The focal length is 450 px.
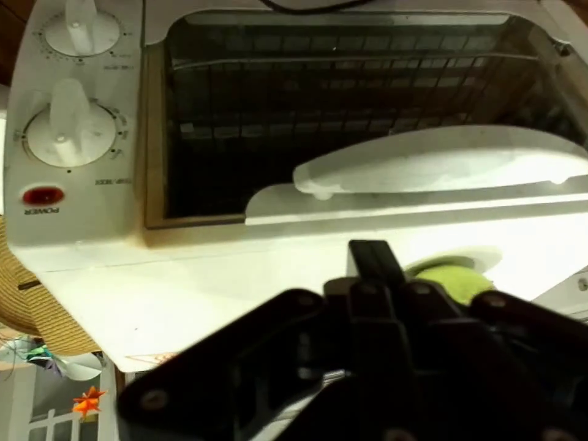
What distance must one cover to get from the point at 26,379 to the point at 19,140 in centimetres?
222.2

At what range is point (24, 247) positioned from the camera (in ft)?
0.610

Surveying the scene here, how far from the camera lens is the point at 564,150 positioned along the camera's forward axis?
0.722 ft

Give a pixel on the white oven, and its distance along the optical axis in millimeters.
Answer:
[257,263], 227 millimeters

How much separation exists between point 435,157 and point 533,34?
0.613 feet

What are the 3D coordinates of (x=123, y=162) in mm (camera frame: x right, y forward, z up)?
(-81, 212, 27)

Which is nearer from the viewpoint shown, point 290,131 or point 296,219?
point 296,219

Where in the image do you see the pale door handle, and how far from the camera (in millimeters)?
[446, 163], 213 millimeters

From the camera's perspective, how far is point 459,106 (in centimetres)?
38.9

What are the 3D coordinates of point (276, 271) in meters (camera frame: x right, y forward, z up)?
(-0.009, 0.239, -0.027)

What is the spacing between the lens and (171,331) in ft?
0.960

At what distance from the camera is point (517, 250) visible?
272 mm

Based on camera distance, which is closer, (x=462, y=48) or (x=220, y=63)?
(x=220, y=63)

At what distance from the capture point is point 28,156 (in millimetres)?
206

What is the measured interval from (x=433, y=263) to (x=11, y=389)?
87.62 inches

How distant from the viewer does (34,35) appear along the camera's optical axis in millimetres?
247

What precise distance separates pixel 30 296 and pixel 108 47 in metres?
0.351

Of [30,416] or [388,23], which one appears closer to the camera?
[388,23]

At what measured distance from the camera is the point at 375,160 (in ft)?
0.689
